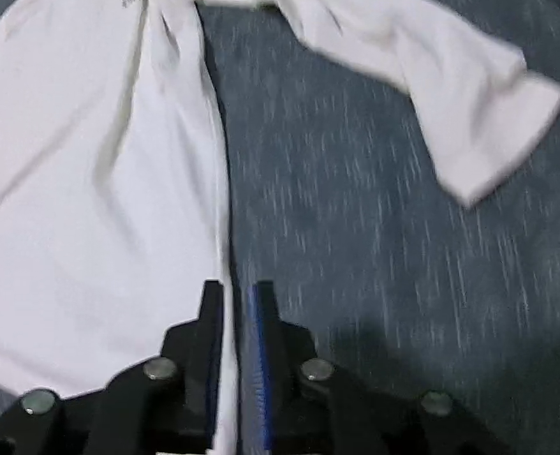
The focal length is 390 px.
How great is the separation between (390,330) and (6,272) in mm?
309

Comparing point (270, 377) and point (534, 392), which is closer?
point (270, 377)

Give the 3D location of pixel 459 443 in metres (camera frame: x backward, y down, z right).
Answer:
(-0.061, 0.041, 0.035)

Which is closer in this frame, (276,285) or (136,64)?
(276,285)

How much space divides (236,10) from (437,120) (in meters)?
0.222

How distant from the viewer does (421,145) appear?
0.736ft

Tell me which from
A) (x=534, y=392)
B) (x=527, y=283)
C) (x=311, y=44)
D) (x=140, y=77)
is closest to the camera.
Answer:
(x=534, y=392)

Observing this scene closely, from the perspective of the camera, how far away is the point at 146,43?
0.339 metres

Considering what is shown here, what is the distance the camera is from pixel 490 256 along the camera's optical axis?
0.188 metres

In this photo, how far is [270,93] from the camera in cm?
27.6

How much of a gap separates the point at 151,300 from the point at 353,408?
0.189 meters

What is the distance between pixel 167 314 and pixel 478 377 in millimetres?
178

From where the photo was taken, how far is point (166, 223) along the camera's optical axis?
0.254 meters

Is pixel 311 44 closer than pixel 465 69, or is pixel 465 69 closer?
pixel 465 69

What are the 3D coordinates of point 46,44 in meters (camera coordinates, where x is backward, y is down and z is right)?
(-0.402, -0.232, -0.298)

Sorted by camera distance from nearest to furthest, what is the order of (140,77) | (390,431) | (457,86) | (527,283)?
(390,431) → (527,283) → (457,86) → (140,77)

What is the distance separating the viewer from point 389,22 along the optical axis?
25.7 cm

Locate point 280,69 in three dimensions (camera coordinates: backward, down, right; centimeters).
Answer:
(-28.2, -11.9, 0.2)

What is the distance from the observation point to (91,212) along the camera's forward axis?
0.914 ft

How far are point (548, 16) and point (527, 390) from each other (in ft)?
0.852

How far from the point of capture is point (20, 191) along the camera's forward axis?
318 mm

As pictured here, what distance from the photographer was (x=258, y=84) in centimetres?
28.4

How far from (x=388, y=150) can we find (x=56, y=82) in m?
0.355
